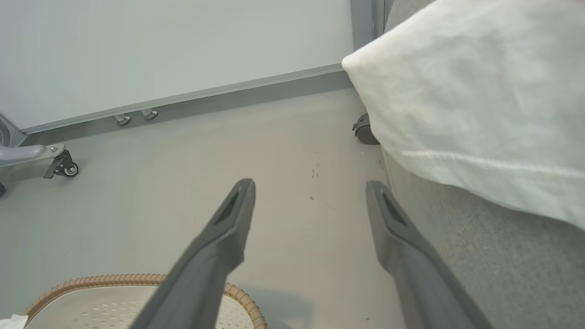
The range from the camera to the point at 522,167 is 94 millimetres.
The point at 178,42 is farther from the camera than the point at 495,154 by 494 millimetres.
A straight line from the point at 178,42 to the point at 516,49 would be 639 millimetres long.
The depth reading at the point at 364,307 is 363 millimetres.
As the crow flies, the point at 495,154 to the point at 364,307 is 326 millimetres.
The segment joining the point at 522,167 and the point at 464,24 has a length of 55 millimetres.
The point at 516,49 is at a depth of 86 millimetres.
